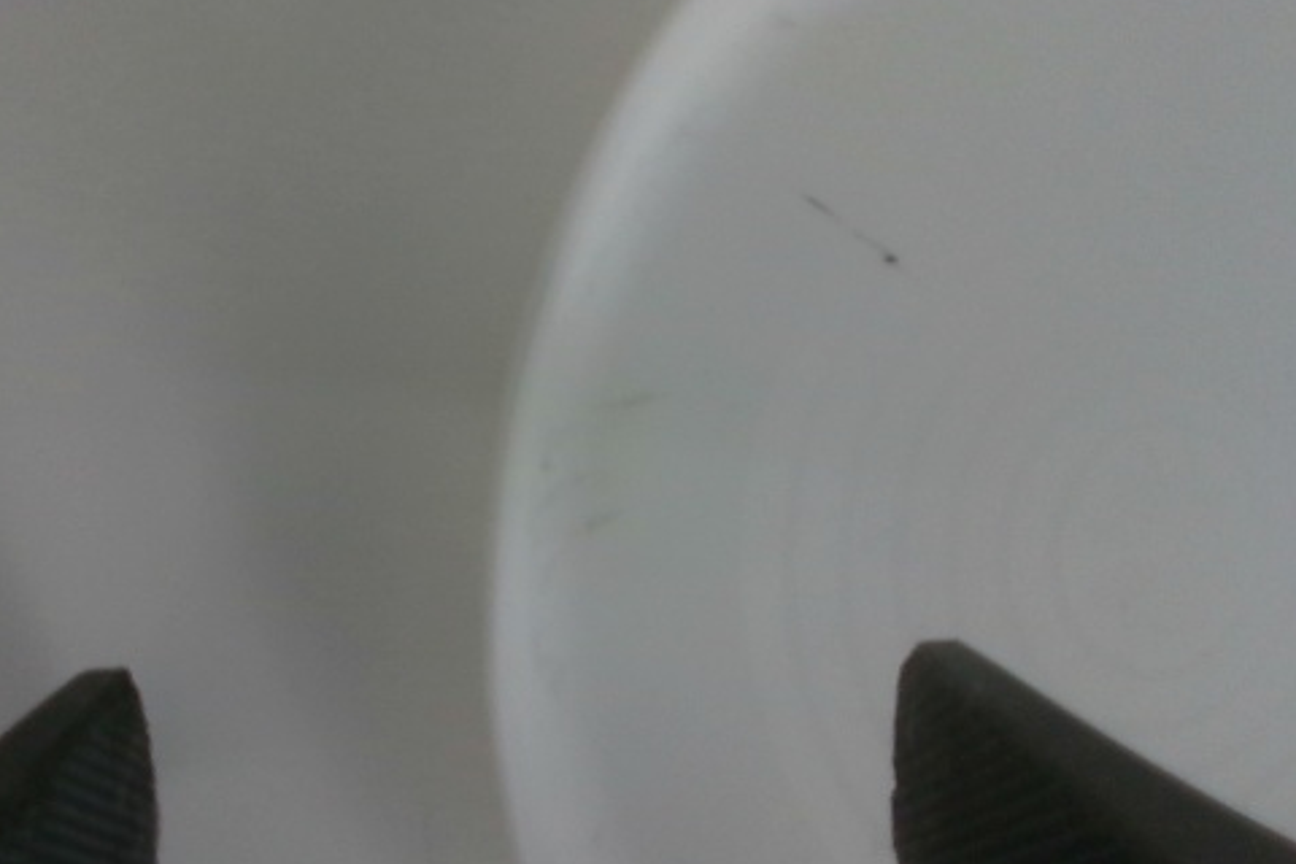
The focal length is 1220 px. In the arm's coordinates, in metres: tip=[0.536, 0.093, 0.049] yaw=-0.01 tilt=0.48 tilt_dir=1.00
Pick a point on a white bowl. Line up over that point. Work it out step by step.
White bowl: at (935, 398)
Going straight down, the gripper lands at: (474, 696)
Error right in the image ≈ 0.064 m
Error up in the image ≈ 0.034 m
Image right, in the arm's axes = (cos(yaw), sin(yaw)) = (cos(-0.01), sin(-0.01)) = (1.000, -0.010)
Image up, in the arm's axes = (-sin(yaw), cos(yaw)) = (0.010, 1.000)
Move = error right × image right + error up × image up = 0.064 × (1.000, -0.010) + 0.034 × (0.010, 1.000) = (0.064, 0.033) m
Goal = tip + move = (0.536, 0.093) + (0.064, 0.033) = (0.600, 0.126) m
Distance to move = √(0.064² + 0.033²) = 0.072 m
Lined up before the move (within 0.02 m)? 0.072 ≥ 0.02, so no
